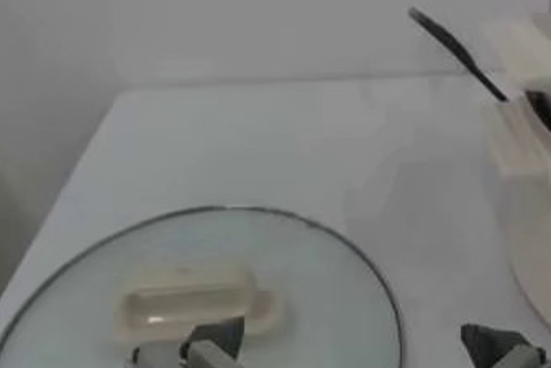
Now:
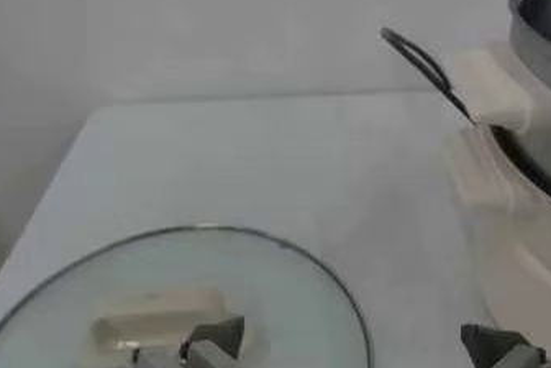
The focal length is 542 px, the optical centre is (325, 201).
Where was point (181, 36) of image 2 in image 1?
[206, 19]
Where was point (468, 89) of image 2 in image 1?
[509, 57]
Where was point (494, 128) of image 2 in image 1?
[534, 100]
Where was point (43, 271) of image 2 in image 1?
[71, 249]
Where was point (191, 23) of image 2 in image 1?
[216, 6]
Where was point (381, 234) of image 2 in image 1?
[410, 215]
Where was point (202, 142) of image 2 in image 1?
[227, 124]
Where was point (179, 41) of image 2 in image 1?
[204, 24]
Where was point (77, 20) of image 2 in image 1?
[104, 3]
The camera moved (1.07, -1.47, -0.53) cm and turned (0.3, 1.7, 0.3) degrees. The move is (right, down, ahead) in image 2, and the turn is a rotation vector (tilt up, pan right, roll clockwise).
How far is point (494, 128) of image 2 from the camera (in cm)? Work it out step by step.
Match in image 1: (534, 100)
Lens distortion: small
With the camera's turn undone = (534, 100) rotated by (-0.3, -1.7, -0.3) degrees = (515, 103)
Disparity in y = 103 − 128 = -25 px
Pixels from centre = 103 − 201 = -98 px
Depth = (focal length × move down − pixels from centre × move ahead) ÷ disparity = (542 × (-1.47) − (-98) × (-0.53)) ÷ (-25) = (-796.74 − 51.94) ÷ (-25) = -848.68 ÷ (-25) = 33.9 cm
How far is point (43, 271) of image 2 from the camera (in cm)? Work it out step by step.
Match in image 1: (71, 249)
Lens distortion: small
With the camera's turn undone = (71, 249) rotated by (-0.3, -1.7, -0.3) degrees = (51, 254)
Disparity in y = 254 − 271 = -17 px
Pixels from centre = 254 − 201 = 53 px
Depth = (focal length × move down − pixels from centre × move ahead) ÷ disparity = (542 × (-1.47) − 53 × (-0.53)) ÷ (-17) = (-796.74 − (-28.09)) ÷ (-17) = -768.65 ÷ (-17) = 45.2 cm
